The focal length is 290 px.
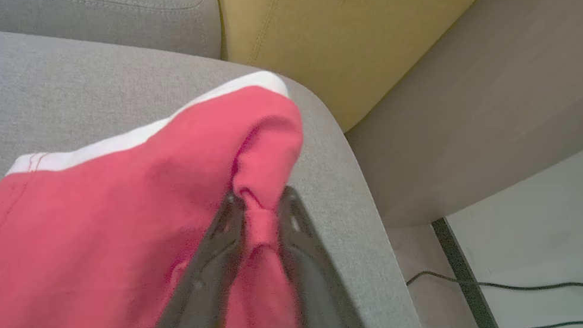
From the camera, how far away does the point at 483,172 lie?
52.6 centimetres

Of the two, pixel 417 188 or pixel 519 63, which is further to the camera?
pixel 417 188

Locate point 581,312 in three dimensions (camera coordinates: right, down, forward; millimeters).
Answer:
(550, 282, 581)

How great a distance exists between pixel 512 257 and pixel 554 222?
11.4 centimetres

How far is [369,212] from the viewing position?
0.939ft

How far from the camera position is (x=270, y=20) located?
15.42 inches

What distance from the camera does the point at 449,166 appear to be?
505mm

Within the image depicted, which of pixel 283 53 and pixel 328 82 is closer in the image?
pixel 283 53

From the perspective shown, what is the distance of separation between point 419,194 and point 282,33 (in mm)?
383

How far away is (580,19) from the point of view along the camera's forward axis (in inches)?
13.62

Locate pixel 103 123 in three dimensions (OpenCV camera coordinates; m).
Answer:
(-0.140, -0.031, 0.204)

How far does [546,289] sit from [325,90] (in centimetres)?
61.3

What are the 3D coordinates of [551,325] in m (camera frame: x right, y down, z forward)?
(0.522, 0.326, 0.615)

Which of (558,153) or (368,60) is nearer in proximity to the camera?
(368,60)

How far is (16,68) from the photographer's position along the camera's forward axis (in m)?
0.20

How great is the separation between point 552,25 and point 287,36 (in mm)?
313

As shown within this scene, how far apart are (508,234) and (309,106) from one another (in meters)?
0.62

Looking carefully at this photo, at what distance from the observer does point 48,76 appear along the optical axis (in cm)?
21.1

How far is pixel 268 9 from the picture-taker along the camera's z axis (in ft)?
1.26

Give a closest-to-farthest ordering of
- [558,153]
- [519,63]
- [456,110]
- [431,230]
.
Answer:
[519,63] → [456,110] → [558,153] → [431,230]

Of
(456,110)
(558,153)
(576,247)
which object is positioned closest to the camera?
(456,110)

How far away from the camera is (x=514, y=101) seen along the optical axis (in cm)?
41.3

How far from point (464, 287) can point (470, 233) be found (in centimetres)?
13.8
